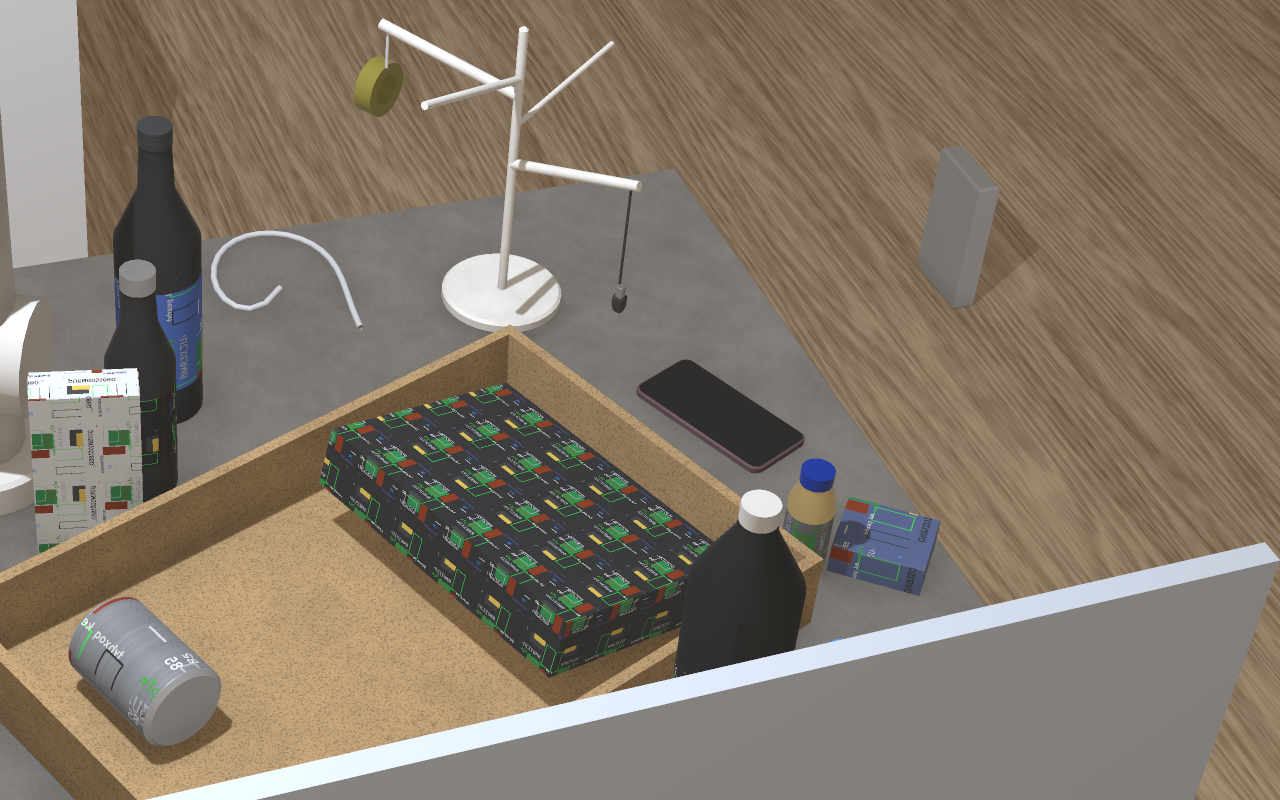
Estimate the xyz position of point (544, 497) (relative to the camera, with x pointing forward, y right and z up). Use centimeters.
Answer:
(214.0, -8.1, -8.3)

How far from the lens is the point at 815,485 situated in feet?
7.055

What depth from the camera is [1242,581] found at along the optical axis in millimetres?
1807

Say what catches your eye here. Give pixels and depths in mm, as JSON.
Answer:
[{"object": "box", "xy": [519, 523], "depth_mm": 2094}, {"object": "can", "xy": [144, 671], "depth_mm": 1948}]

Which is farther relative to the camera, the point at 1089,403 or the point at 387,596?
the point at 1089,403

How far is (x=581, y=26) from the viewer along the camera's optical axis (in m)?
4.500

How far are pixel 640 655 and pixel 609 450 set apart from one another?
0.234 meters

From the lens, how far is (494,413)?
223.8 centimetres

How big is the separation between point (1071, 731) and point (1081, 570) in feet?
5.558

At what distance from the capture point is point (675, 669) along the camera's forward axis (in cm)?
191.2

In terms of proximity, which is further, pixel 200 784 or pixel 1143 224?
pixel 1143 224

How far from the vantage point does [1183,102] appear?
177.62 inches

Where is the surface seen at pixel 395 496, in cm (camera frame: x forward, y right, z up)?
(210.2, -20.5, -8.1)

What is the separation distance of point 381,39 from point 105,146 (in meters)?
0.576

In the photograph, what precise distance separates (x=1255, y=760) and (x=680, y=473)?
4.461 feet

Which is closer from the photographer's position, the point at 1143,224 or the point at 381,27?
the point at 381,27

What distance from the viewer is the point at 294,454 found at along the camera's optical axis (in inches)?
85.99

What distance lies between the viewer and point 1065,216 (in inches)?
164.93
